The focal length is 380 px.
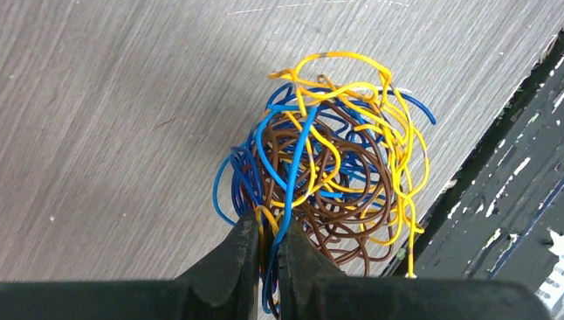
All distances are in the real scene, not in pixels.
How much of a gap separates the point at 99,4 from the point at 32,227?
0.14 meters

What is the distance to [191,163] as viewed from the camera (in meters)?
0.24

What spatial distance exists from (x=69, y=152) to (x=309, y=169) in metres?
0.16

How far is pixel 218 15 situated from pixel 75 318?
215 millimetres

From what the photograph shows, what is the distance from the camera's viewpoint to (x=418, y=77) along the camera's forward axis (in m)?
0.25

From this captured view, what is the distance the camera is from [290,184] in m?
0.13

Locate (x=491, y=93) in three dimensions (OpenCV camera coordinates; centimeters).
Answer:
(14.0, -4.4, 25.6)

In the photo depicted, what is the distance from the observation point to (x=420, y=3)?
0.774 ft

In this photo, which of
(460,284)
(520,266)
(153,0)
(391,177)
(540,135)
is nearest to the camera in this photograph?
(460,284)

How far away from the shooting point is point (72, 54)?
0.22 meters

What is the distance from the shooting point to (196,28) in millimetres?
222

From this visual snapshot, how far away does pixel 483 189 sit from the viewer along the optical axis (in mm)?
272

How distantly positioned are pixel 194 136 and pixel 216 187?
0.04m

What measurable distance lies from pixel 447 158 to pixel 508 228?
77 millimetres

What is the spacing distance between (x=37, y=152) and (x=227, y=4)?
145mm

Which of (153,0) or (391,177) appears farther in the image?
(153,0)

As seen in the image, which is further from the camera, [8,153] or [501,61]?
[501,61]

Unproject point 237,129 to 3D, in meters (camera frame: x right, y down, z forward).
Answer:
(-0.028, -0.019, 0.238)

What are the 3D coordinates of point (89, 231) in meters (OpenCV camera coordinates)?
(-0.126, 0.047, 0.241)

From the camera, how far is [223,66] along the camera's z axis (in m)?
0.23

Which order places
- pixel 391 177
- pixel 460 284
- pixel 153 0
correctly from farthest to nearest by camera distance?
pixel 153 0, pixel 391 177, pixel 460 284

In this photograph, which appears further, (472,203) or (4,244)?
(472,203)

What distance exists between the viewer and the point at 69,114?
0.731 feet
